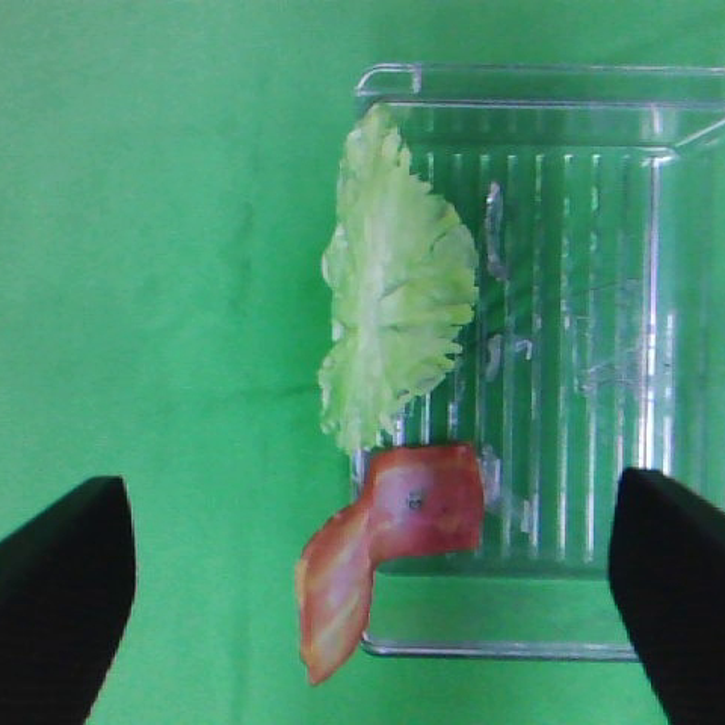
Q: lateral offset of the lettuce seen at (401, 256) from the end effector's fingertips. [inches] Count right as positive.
0.5
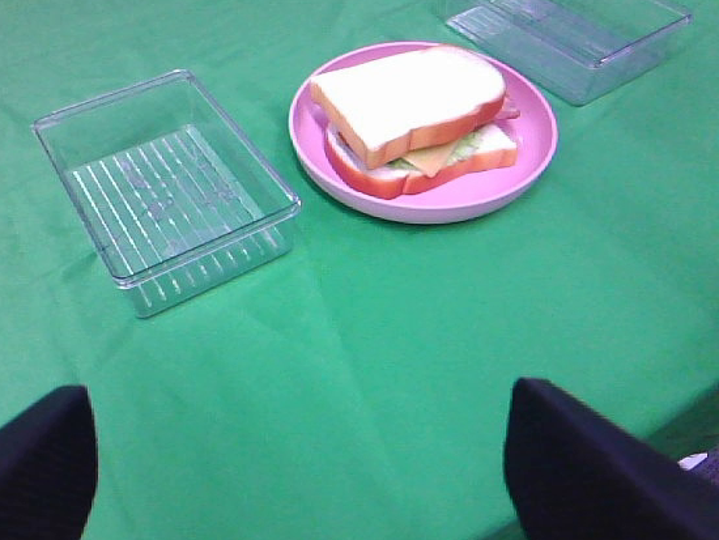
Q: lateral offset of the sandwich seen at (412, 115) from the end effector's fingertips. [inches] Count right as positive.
3.6
